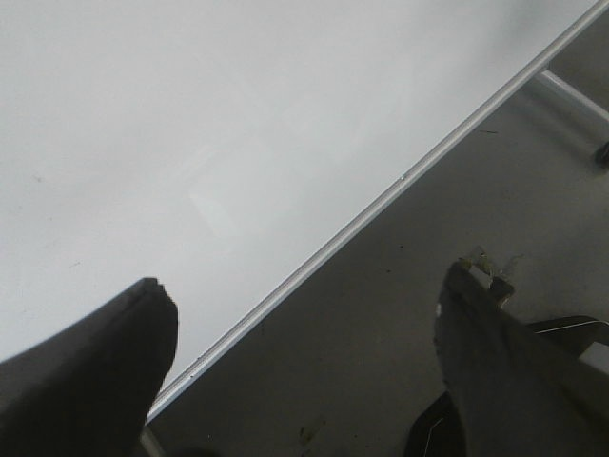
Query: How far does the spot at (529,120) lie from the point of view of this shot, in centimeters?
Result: Approximately 120.8 cm.
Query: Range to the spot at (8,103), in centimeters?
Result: It's roughly 27.6 cm from the lens.
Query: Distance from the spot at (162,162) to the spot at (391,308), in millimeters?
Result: Roughly 864 mm.
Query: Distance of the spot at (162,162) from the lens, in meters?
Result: Roughly 0.337 m.
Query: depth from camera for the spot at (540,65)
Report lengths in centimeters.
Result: The camera is 50.0 cm from the spot at (540,65).
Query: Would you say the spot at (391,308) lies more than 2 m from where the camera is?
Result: nope
